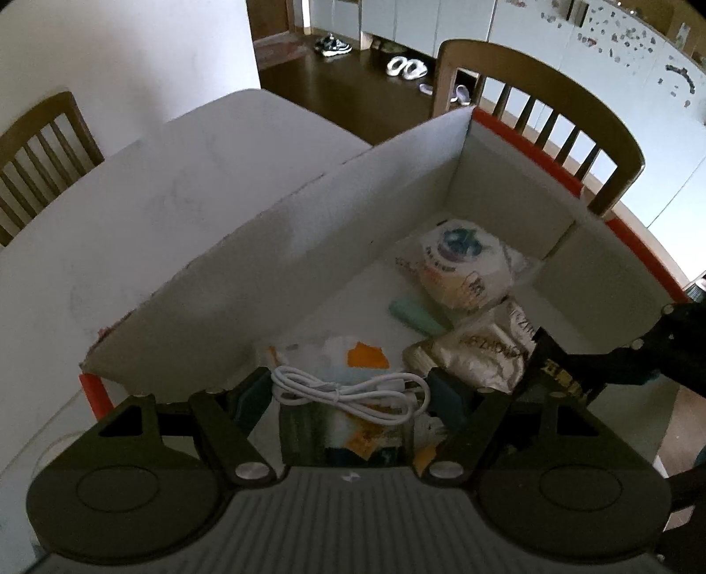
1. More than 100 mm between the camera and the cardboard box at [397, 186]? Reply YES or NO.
YES
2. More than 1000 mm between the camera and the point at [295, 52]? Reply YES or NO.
YES
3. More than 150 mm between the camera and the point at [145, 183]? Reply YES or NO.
YES
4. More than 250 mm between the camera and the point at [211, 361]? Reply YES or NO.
NO
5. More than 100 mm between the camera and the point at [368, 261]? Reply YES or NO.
YES
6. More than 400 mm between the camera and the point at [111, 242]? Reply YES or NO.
NO
